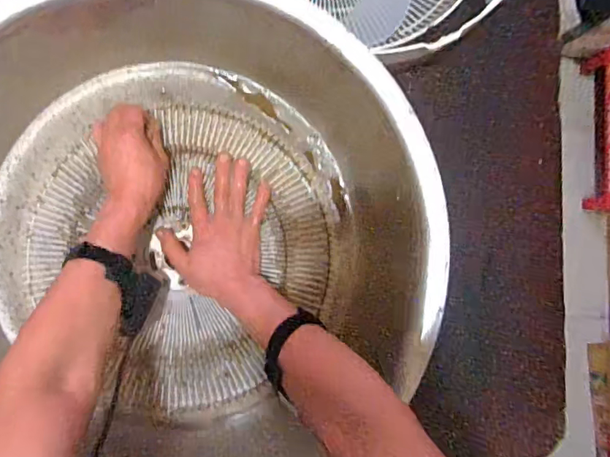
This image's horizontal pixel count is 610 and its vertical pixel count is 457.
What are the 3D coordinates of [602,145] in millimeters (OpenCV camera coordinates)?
(803, -229, 1440)

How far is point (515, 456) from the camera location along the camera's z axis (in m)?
0.795

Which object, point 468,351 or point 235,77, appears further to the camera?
point 468,351

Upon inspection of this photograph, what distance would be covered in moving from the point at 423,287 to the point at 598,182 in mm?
1166

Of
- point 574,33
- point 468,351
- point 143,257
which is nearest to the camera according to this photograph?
point 143,257

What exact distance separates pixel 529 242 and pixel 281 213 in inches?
15.67

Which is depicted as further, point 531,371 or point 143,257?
point 531,371

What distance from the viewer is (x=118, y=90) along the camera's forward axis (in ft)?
2.087

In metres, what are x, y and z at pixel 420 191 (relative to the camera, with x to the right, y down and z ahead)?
(0.126, -0.042, 0.566)

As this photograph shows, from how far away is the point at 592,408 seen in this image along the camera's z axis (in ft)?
4.880

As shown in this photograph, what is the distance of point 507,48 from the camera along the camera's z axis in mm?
791

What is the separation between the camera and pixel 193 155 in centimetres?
64.3

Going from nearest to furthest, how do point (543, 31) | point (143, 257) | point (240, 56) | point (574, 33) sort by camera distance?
1. point (143, 257)
2. point (240, 56)
3. point (543, 31)
4. point (574, 33)

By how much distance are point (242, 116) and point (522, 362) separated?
56.0 centimetres

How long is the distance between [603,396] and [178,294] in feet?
4.351

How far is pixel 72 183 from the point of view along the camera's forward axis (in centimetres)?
62.5

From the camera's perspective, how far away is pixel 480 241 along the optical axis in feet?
2.769

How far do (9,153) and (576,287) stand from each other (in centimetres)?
151.9

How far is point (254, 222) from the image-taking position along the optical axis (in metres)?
0.628

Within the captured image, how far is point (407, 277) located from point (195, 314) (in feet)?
0.872

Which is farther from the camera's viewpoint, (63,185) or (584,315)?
(584,315)

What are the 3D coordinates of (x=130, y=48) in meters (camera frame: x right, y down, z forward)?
(-0.247, -0.254, 0.664)

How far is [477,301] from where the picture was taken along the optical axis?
0.852 meters
